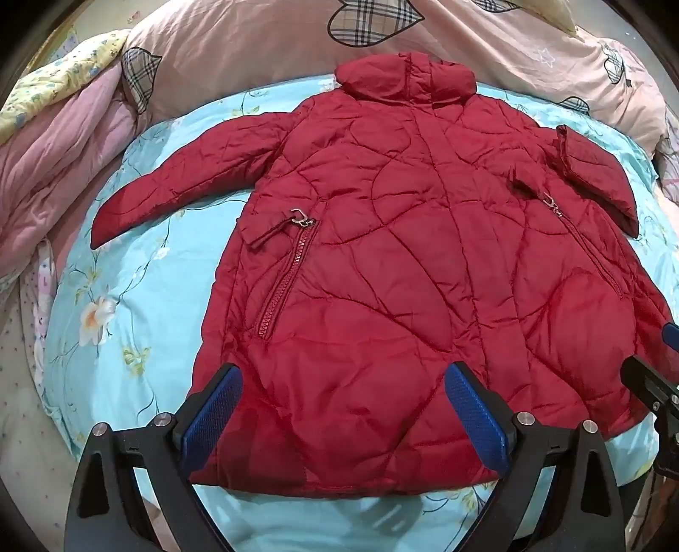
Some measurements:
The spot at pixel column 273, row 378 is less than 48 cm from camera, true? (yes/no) yes
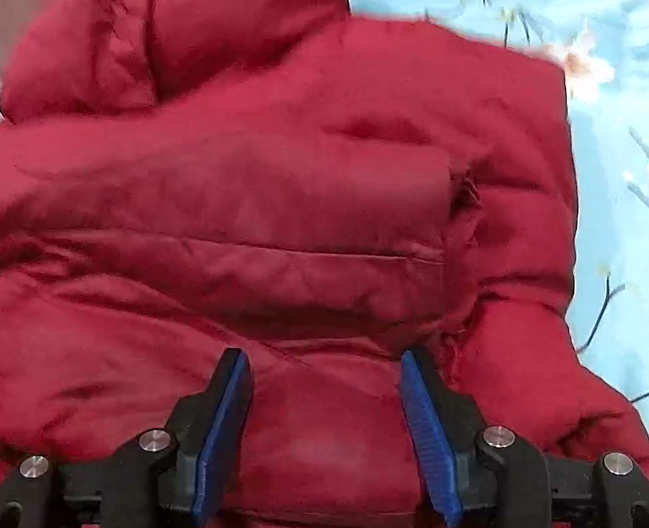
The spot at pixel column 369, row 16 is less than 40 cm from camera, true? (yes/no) yes
